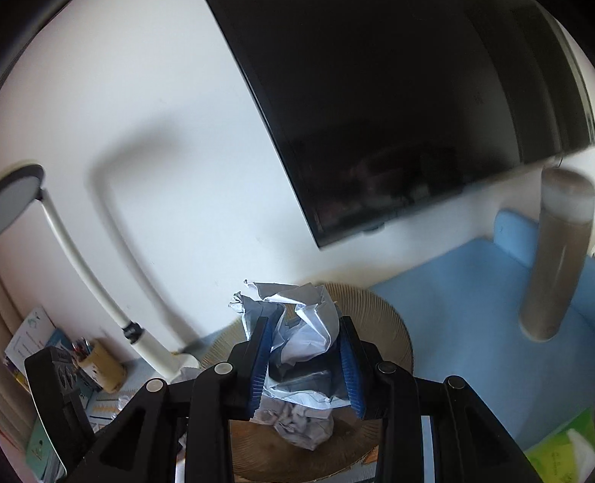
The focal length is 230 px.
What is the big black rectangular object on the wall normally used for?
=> Displaying video or images
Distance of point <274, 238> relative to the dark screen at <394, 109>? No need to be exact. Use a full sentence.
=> The straight-line distance between the dark screen at <394, 109> and point <274, 238> is 25 centimetres.
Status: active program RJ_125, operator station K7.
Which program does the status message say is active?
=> RJ_125
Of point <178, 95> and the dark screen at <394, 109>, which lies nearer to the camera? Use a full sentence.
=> Depth-wise, of point <178, 95> and the dark screen at <394, 109>, the nearer is the dark screen at <394, 109>.
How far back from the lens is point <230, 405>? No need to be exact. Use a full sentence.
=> The camera's distance to point <230, 405> comes out to 6 centimetres.
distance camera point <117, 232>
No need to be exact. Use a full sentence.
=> From the lens, point <117, 232> is about 32 centimetres away.
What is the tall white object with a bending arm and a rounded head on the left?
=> A desk lamp
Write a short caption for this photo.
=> Gripper holding crumpled material over a round container
